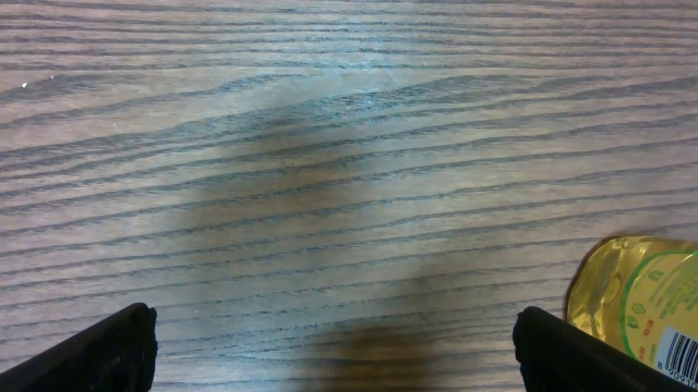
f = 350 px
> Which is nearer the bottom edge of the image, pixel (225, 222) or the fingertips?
the fingertips
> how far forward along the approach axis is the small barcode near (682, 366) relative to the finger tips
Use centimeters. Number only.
1.2
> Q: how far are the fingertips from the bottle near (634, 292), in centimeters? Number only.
12.1
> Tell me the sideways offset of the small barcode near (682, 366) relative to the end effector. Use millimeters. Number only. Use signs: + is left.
-112
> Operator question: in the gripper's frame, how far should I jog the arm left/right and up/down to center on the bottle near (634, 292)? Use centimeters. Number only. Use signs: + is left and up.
-11.3, -2.1
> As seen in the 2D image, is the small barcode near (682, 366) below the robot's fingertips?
yes
